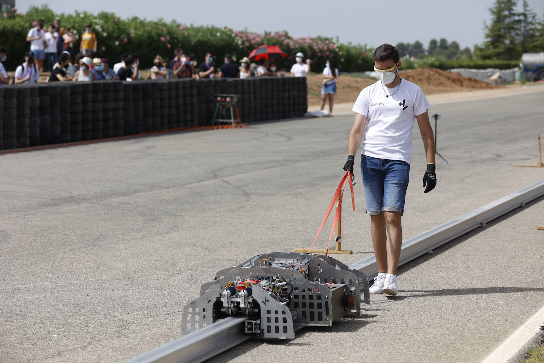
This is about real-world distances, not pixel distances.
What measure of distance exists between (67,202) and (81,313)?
15.4ft

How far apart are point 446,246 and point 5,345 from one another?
4.42 m

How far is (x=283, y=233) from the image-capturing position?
24.5ft

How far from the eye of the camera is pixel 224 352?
13.8ft

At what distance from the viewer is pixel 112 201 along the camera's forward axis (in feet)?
30.8

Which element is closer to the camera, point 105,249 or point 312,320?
point 312,320

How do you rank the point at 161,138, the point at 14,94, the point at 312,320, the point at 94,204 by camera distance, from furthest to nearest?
the point at 161,138
the point at 14,94
the point at 94,204
the point at 312,320

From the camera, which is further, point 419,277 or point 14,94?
point 14,94

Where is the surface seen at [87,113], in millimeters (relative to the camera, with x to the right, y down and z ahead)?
(-4518, -1661, 16875)

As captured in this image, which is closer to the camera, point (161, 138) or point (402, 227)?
point (402, 227)

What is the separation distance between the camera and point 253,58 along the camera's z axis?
28.7 metres

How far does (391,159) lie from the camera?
534 cm

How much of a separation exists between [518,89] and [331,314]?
50.2 metres

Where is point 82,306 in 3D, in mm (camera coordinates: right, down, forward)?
(-1403, 922, 5109)

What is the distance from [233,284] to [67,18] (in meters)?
30.7

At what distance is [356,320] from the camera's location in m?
4.78

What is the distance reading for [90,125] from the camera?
16938 mm

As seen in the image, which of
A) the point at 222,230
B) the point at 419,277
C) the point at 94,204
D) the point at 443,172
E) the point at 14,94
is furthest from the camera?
the point at 14,94

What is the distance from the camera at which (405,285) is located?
221 inches

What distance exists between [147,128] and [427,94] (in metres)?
29.9

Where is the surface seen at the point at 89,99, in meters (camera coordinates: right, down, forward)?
(-4.44, -2.00, 16.81)

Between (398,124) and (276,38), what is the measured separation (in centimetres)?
4433

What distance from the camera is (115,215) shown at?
850 cm
